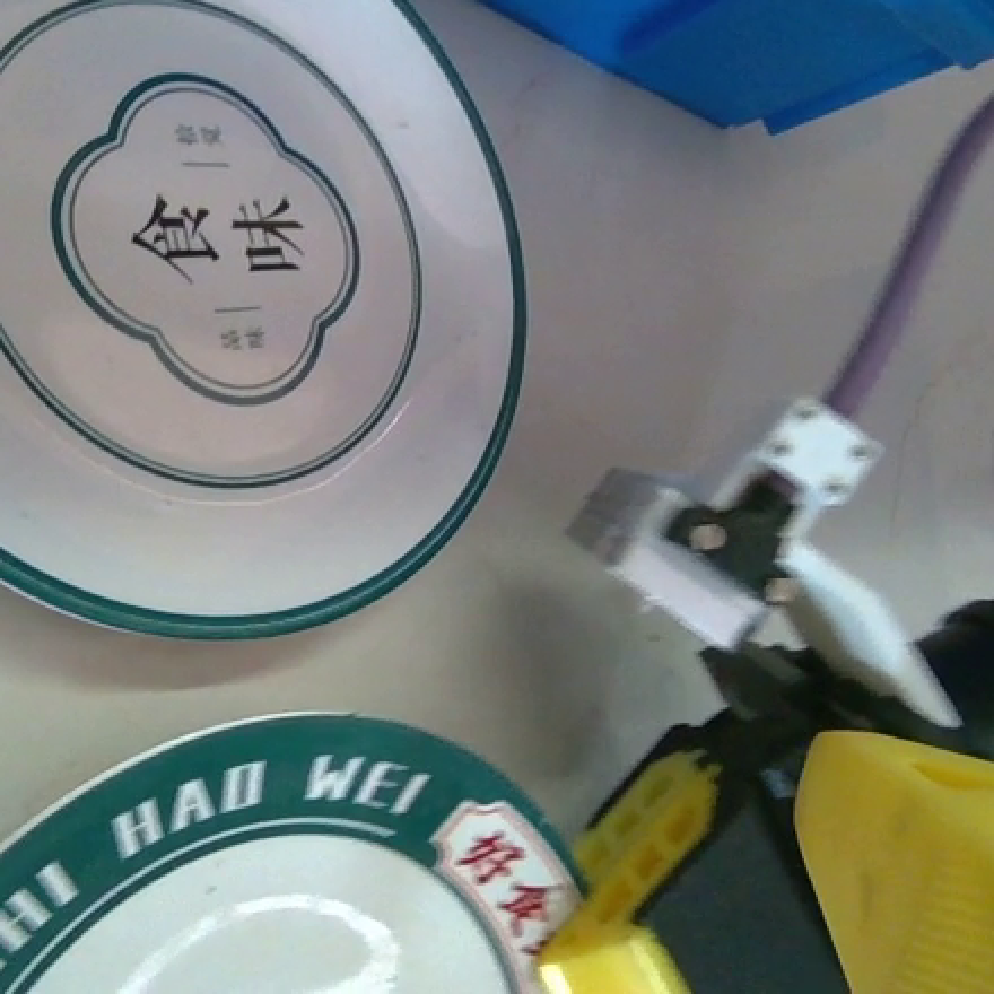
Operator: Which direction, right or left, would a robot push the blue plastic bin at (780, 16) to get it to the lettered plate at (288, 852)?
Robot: left
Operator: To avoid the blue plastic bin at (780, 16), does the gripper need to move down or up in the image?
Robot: down
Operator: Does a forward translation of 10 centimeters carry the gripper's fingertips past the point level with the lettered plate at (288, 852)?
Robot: Yes.
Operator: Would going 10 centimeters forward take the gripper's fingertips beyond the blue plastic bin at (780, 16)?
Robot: No.
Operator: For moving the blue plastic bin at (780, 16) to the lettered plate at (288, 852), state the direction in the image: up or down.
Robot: down
